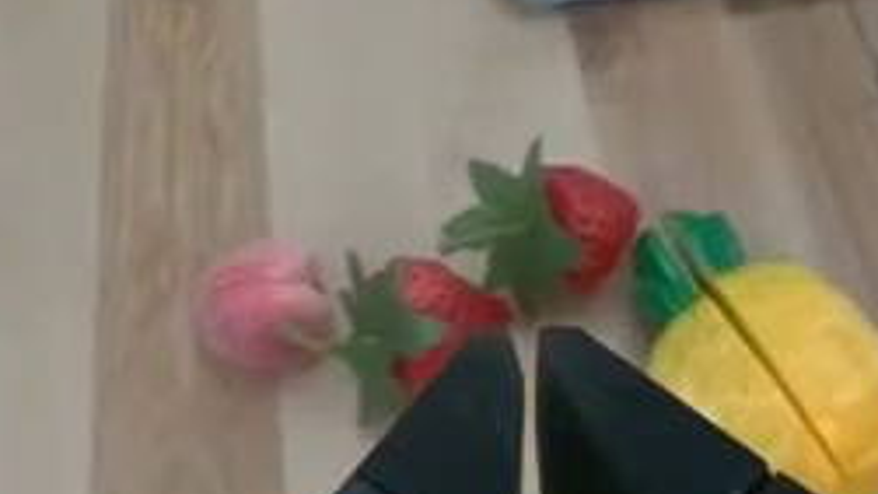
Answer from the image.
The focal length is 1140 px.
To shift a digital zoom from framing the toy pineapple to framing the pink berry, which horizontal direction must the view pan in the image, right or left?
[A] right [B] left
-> [B] left
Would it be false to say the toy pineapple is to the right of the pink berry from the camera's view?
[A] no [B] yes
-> [A] no
